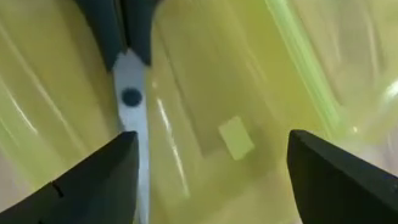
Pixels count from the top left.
[request] In the left-right direction, how far is the scissors @ (x=138, y=16) from the fingers? I need it in cm. Leave out the unit. Positive means right.
[reply] -3.5
[request] From the tips of the fingers, how far forward along the approach axis is the supply box @ (x=334, y=25)? I need it in cm. Leave out the unit.
[reply] 15.9
[request] If we only count the gripper's forward direction, how far is the scissors @ (x=138, y=16) from the fingertips? I need it in cm. Leave out the unit.
[reply] 10.5
[request] Gripper vs the scissors @ (x=138, y=16) in the camera picture: move up or move down to point straight at it?
[reply] up
